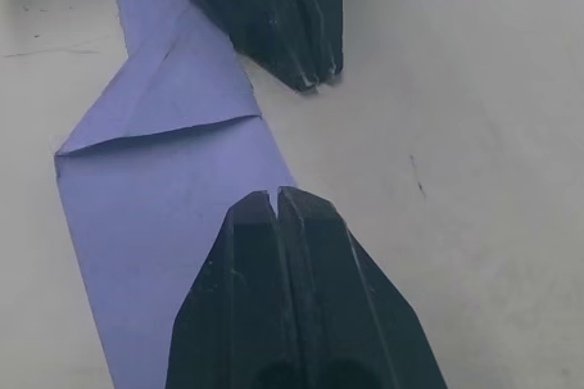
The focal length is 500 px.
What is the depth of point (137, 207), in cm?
10.3
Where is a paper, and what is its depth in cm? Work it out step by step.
Location: (175, 143)
Endpoints: (68, 219), (282, 159)
Apparent size = √((282 - 68)² + (219 - 159)²) = 222 px
Physical size ≈ 4.8 cm
Distance = focal length × physical size / apparent size = 500 × 4.8 / 222 = 10.8 cm
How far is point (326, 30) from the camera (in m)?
0.118
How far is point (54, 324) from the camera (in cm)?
9.4
